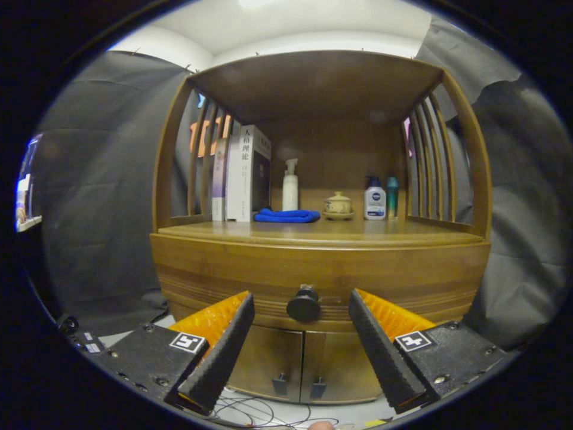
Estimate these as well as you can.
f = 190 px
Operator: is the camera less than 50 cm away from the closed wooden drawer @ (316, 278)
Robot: yes
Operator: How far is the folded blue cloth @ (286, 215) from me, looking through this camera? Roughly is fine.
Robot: 44 cm
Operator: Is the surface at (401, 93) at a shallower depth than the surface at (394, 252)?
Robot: no
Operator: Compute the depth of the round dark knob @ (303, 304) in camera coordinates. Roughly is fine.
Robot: 18 cm
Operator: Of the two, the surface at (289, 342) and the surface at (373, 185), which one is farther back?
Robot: the surface at (373, 185)
